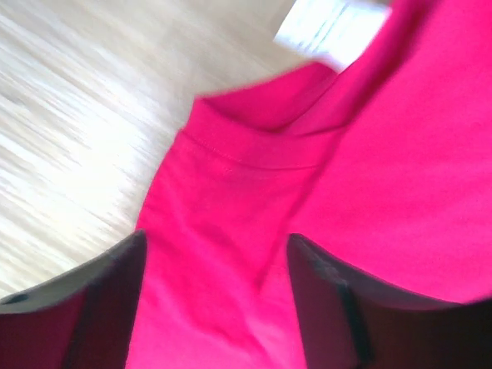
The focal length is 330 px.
[request] Would moving the gripper 44 millimetres in its pointing direction leave it still before the white label? Answer yes or no.
[reply] Yes.
[request] Does the ray from the fingers go within 40 millimetres of the white label? Answer yes or no.
[reply] No.
[request] Looking at the image, how far left or right of the fingertips is the red cloth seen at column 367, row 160, in millimeters? Roughly is fine.
[reply] 83 millimetres to the right.
[request] How far does the hand have to reach forward to get level with the red cloth, in millimeters? Roughly is fine.
[reply] 53 millimetres.
